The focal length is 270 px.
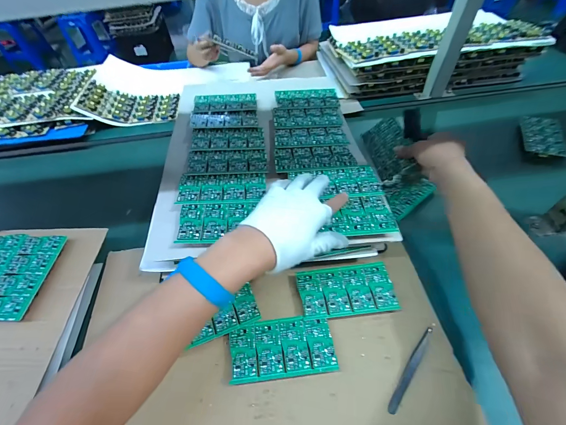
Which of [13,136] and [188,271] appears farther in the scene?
[13,136]

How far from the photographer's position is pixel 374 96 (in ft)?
2.521

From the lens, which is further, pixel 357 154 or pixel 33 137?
pixel 33 137

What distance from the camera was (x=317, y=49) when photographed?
994 millimetres

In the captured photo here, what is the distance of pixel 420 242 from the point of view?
477 mm

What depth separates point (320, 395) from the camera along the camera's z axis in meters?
0.333

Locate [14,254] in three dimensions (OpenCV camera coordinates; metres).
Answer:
(-0.428, 0.068, 0.408)

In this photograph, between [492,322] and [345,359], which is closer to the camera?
[492,322]

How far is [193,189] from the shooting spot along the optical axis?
41.3 centimetres

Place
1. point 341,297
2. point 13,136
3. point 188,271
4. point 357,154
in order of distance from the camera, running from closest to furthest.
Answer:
point 188,271 < point 341,297 < point 357,154 < point 13,136

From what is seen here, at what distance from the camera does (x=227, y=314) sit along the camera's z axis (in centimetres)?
38.0

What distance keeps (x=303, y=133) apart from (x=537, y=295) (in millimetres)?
403

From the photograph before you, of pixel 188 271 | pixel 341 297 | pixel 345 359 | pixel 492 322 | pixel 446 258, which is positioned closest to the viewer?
pixel 188 271

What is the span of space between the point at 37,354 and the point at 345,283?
0.433 meters

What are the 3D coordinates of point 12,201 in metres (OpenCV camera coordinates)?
(-0.758, -0.029, 0.719)

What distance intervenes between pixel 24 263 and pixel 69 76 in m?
0.753

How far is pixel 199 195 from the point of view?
1.332 ft

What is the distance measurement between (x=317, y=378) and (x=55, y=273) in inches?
16.43

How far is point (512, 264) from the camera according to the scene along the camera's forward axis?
0.967ft

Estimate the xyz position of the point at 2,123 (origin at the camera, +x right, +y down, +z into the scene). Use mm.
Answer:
(-755, -238, 698)

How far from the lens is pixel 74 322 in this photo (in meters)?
0.382

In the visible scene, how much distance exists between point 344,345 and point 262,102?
52.6cm

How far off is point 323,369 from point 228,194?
27.2cm
